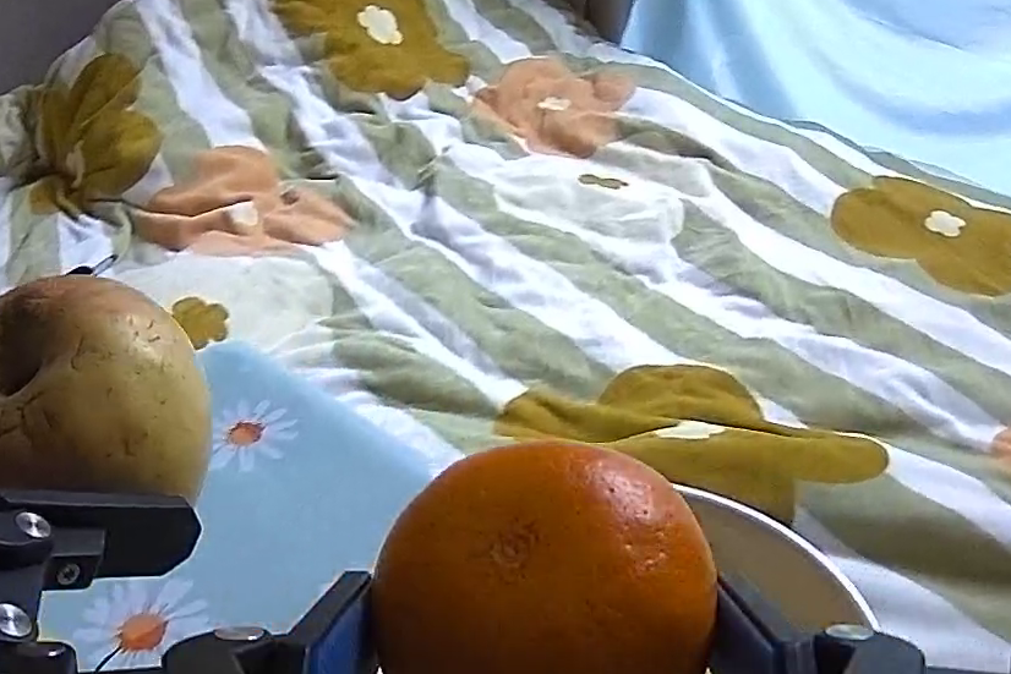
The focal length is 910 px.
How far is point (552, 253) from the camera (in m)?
0.984
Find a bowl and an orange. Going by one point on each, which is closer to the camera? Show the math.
Bowl: at (809, 577), depth ~ 34.8 cm
Orange: at (546, 602), depth ~ 11.7 cm
Compare the depths: 11.7 < 34.8
Closer: orange
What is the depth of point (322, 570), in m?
0.383
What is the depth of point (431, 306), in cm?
90.7
